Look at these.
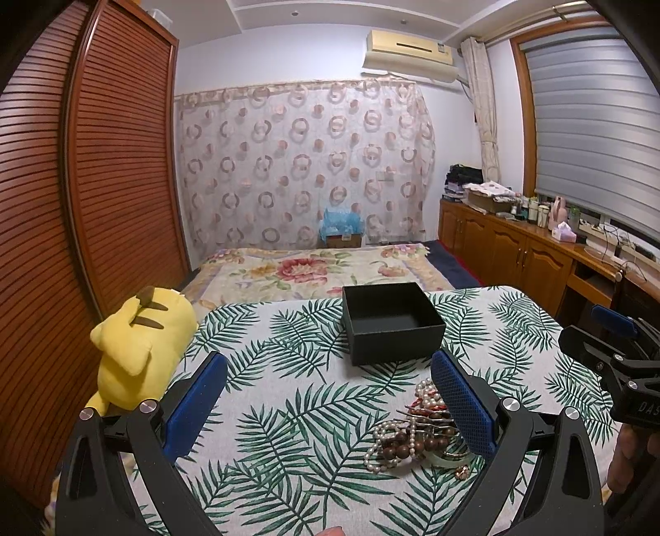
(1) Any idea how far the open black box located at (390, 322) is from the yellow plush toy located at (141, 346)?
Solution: The distance from the open black box located at (390, 322) to the yellow plush toy located at (141, 346) is 527mm.
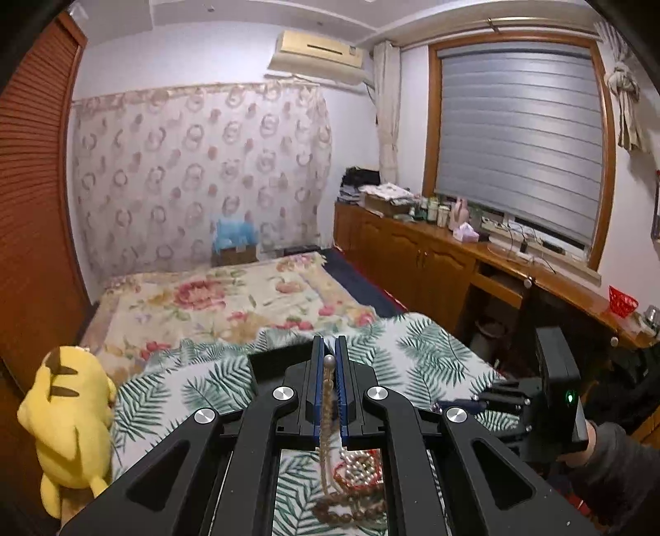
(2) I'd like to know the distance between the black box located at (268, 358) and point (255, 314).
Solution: The direct distance between the black box located at (268, 358) and point (255, 314) works out to 684mm.
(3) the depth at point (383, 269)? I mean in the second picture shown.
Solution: The camera is separated from point (383, 269) by 1991mm.
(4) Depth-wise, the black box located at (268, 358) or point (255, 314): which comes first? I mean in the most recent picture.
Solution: The nearer to the camera, of the black box located at (268, 358) and point (255, 314), is the black box located at (268, 358).
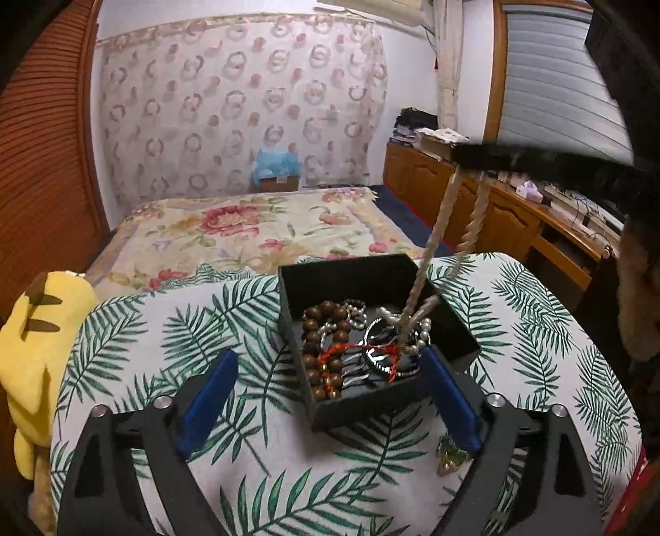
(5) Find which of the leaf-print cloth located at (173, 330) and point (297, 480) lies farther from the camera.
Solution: Of the leaf-print cloth located at (173, 330) and point (297, 480), the one sitting further away is the leaf-print cloth located at (173, 330).
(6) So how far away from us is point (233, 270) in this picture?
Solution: The camera is separated from point (233, 270) by 729mm.
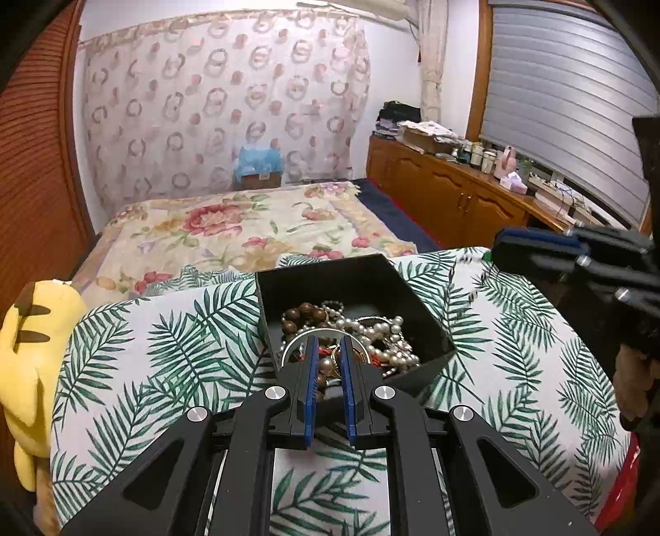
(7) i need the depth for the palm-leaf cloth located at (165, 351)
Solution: The camera sees the palm-leaf cloth located at (165, 351) at a depth of 200mm.
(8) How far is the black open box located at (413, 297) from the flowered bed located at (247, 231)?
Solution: The real-world distance between the black open box located at (413, 297) and the flowered bed located at (247, 231) is approximately 843mm.
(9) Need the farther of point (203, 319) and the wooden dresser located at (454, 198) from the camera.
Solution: Between point (203, 319) and the wooden dresser located at (454, 198), the one lying at greater depth is the wooden dresser located at (454, 198).
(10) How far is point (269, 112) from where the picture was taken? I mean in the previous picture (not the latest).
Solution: From the lens, point (269, 112) is about 1574mm away.
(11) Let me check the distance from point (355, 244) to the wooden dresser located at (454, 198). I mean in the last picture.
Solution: The real-world distance between point (355, 244) and the wooden dresser located at (454, 198) is approximately 907mm.
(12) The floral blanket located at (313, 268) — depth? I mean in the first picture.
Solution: Judging by eye, the floral blanket located at (313, 268) is 1339mm from the camera.
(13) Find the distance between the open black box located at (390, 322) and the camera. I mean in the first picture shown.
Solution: From the lens, the open black box located at (390, 322) is about 411mm away.
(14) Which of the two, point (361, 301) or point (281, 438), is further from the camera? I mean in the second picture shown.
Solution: In terms of distance to the camera, between point (361, 301) and point (281, 438) the larger belongs to point (361, 301).
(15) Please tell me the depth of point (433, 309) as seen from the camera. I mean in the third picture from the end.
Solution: The range from the camera to point (433, 309) is 1591mm.
